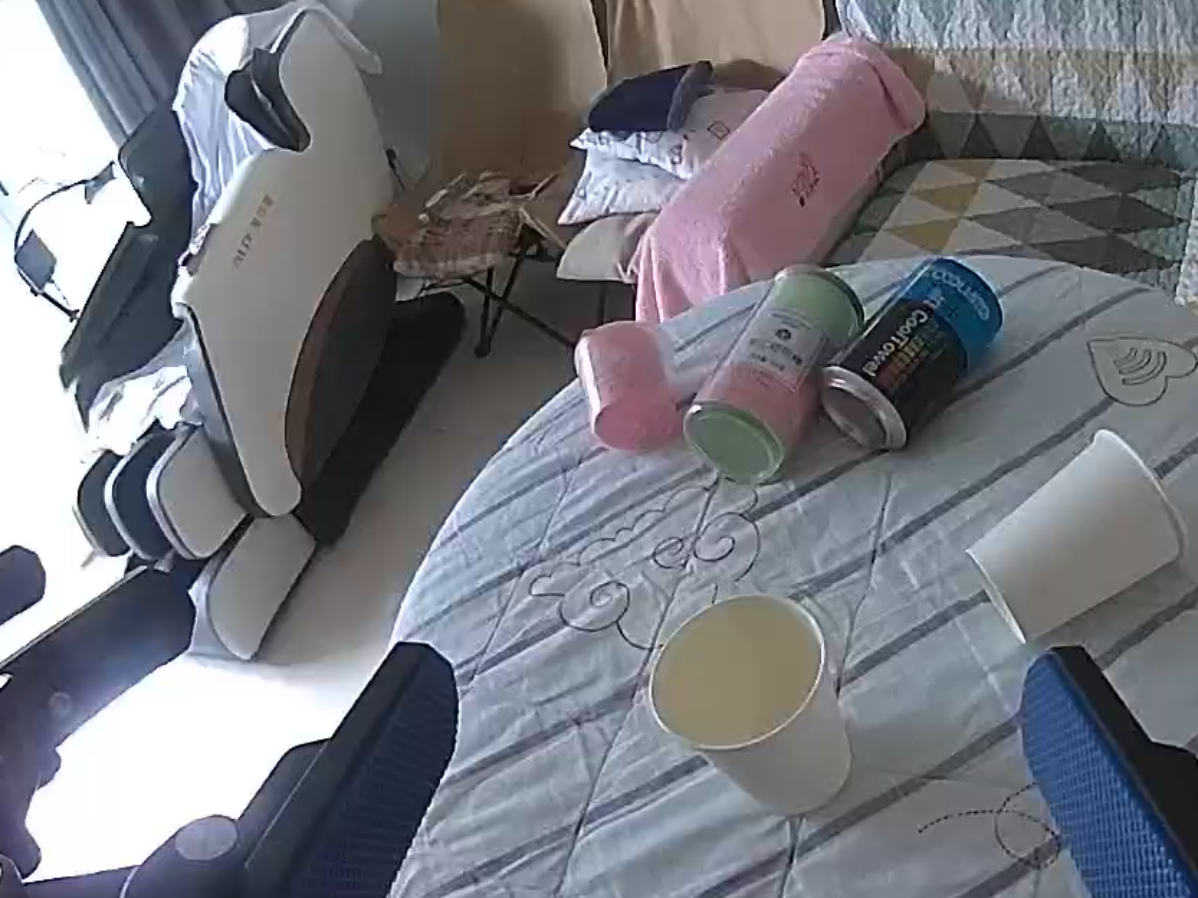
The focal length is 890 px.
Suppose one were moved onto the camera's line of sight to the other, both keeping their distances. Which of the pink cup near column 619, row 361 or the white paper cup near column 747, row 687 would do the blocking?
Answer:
the white paper cup
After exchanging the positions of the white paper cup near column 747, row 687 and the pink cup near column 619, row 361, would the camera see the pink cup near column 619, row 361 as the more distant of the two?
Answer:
no
